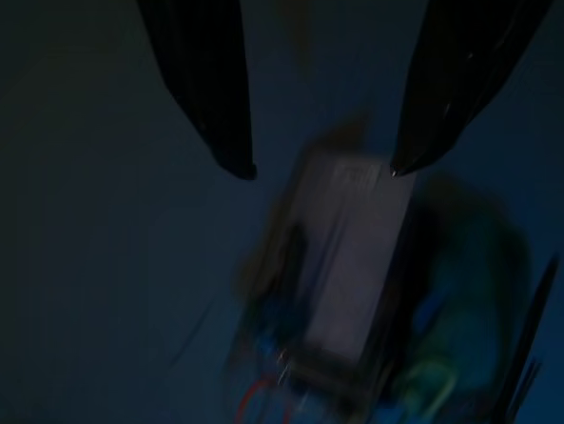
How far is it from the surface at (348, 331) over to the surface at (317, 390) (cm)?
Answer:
3.2 centimetres
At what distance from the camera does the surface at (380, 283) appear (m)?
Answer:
0.171 metres
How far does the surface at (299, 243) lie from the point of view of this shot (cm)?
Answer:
18.3 centimetres
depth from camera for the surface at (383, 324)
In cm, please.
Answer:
17.3 centimetres
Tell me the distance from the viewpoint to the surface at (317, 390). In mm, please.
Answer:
175 millimetres
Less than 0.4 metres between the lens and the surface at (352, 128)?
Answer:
yes
